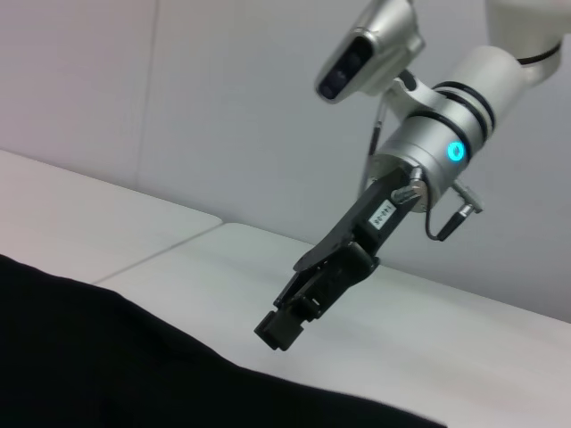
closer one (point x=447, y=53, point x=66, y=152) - Point x=447, y=53
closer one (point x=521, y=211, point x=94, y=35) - Point x=521, y=211
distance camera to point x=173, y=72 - 87 cm
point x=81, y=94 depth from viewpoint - 93 cm
